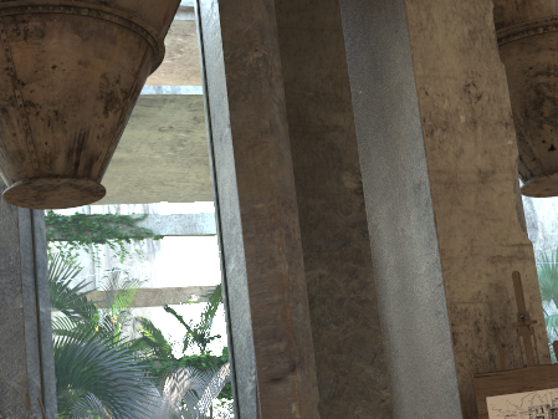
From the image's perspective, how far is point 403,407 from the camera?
6998 millimetres

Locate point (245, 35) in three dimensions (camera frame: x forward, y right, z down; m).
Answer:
(8.18, -0.24, -1.28)

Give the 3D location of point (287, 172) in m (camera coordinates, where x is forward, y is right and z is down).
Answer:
(8.03, 0.07, -0.27)

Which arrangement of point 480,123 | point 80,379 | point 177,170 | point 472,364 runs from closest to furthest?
point 472,364, point 480,123, point 80,379, point 177,170

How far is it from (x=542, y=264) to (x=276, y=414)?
47.8 m

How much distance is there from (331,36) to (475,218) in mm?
4569

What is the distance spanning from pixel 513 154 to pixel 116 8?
11.8 ft

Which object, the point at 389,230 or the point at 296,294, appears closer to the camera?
the point at 389,230

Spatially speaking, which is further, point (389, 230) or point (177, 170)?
point (177, 170)

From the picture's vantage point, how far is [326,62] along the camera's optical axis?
10.6 meters

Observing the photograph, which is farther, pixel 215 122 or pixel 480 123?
pixel 215 122

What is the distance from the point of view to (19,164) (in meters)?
8.73

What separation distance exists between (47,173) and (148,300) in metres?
43.7

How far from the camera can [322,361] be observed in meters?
9.93

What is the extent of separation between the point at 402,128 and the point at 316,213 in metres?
3.29

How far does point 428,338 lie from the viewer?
260 inches

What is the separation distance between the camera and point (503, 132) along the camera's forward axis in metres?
6.76

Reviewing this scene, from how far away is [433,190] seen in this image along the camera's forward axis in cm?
652

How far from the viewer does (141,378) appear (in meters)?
39.8

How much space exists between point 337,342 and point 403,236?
322 centimetres

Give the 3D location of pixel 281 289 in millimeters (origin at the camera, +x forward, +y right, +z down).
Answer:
(7616, 19, 559)

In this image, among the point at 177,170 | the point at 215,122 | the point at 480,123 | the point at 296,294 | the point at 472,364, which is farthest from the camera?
the point at 177,170

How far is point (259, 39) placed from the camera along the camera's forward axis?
26.7ft
